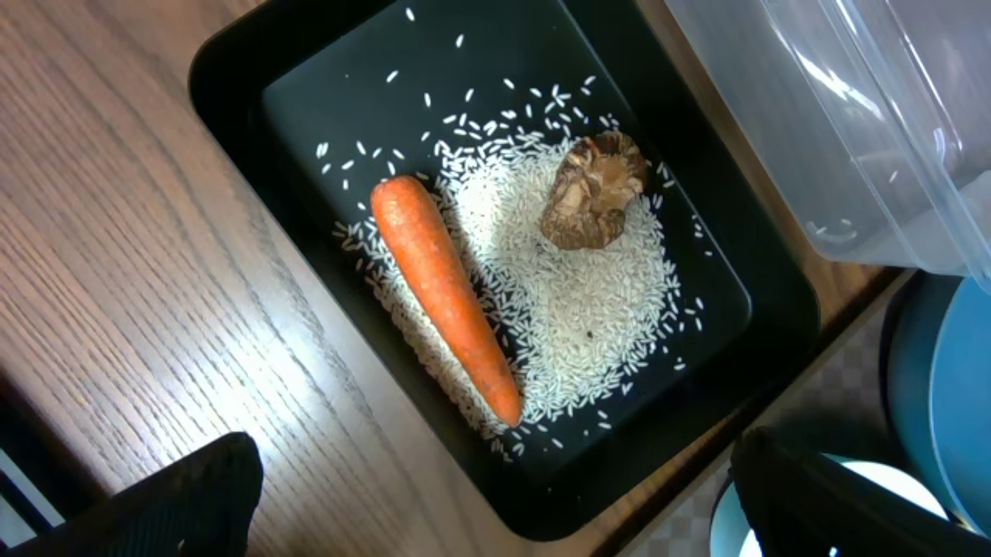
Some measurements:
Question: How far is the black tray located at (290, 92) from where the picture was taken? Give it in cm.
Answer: The depth is 24.5cm.

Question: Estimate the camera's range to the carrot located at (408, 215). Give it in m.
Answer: 0.225m from the camera.

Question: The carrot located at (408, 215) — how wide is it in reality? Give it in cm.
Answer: The carrot located at (408, 215): about 2.4cm.

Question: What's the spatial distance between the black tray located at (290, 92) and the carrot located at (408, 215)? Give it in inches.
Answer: Estimated: 3.6in.

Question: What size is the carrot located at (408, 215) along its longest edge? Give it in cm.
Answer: 13.2cm end to end.

